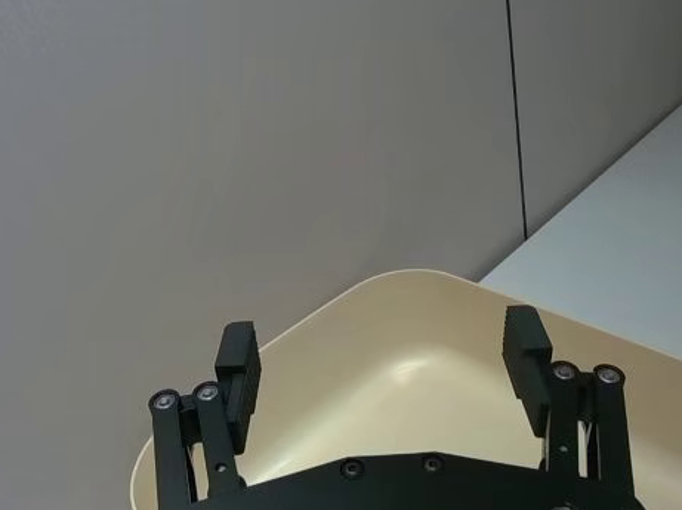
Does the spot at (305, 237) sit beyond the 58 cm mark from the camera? No.
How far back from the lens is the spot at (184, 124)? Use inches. 11.7
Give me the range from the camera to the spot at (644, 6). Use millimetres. 672
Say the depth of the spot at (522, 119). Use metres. 0.535
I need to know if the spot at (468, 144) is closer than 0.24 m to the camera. No.
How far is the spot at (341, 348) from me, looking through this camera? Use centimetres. 40.2
